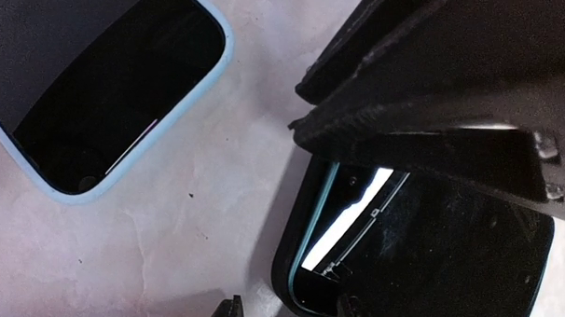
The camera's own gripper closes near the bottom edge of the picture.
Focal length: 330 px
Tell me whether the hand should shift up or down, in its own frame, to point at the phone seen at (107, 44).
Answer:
Up.
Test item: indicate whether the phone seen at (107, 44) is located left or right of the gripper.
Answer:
Left.
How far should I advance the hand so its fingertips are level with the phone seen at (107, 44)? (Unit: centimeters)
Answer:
2.6 centimeters.
